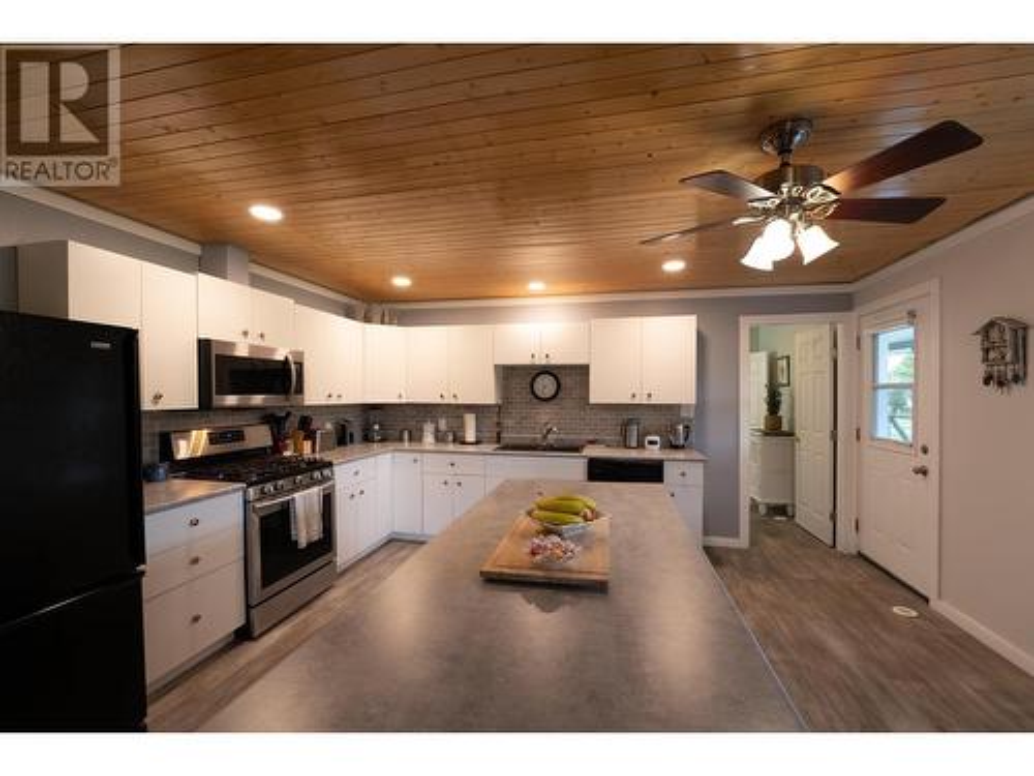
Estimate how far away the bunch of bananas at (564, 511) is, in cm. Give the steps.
Edge pixels: (528, 511), (599, 511)
Real span ≈ 26.3 cm
Span in the image = 599 - 528 = 71 px
Focal length ≈ 460 px
Distance = focal length × real span / span in the image = 460 × 26.3 / 71 = 170.4 cm
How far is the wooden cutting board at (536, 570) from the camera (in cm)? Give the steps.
Edge pixels: (482, 565), (610, 574)
Real span ≈ 37.0 cm
Span in the image = √((610 - 482)² + (574 - 565)²) = 128 px
Distance = focal length × real span / span in the image = 460 × 37.0 / 128 = 133.0 cm
